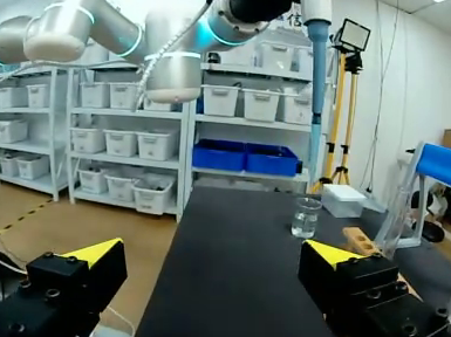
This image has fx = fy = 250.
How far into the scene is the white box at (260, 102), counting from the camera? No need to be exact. 1.8 m
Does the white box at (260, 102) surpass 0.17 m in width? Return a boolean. true
